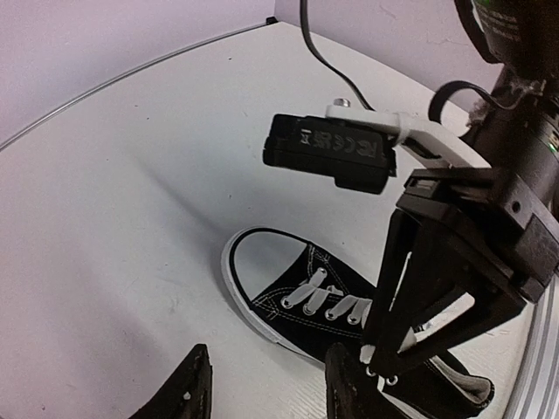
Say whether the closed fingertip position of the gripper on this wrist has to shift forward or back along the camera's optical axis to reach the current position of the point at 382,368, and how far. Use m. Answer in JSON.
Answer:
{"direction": "forward", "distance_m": 0.030}

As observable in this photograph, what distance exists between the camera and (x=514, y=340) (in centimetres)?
22.8

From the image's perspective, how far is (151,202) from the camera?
29.8cm

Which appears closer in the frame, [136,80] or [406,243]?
[406,243]

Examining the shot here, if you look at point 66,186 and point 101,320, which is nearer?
point 101,320

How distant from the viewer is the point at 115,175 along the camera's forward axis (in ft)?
1.035

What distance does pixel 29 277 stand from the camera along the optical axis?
22.7 centimetres

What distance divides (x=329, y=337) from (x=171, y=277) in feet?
0.476

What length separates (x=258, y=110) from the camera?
40.9cm

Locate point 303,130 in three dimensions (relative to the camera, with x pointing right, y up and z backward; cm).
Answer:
(1.2, 2.9, -11.4)

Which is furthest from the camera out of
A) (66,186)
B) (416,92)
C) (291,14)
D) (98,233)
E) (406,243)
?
(291,14)

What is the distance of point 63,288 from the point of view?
0.748 feet

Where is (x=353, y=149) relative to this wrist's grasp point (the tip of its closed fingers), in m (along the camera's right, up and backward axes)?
(0.031, 0.073, -0.017)

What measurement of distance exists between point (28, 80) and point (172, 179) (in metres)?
0.343

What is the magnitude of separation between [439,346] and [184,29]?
66.8 cm

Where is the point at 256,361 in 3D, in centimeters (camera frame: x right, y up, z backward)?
(-1.3, -12.5, -21.4)

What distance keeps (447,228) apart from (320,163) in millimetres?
55

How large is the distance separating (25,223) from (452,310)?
0.474 meters

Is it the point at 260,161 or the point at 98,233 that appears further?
the point at 260,161

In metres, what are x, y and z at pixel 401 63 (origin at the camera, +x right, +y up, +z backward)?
(0.284, 0.310, -0.563)

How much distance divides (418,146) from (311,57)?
0.500 meters

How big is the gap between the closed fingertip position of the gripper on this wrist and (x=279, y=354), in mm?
144

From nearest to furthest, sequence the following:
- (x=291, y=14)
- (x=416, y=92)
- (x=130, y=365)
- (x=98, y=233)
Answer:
(x=130, y=365)
(x=98, y=233)
(x=416, y=92)
(x=291, y=14)

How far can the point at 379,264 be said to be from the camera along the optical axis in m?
0.278

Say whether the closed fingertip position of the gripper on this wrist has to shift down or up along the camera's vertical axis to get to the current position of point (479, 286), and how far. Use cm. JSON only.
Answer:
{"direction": "up", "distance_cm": 1.7}

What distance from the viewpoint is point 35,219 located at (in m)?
0.267

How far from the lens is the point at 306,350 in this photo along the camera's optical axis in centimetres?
19.9
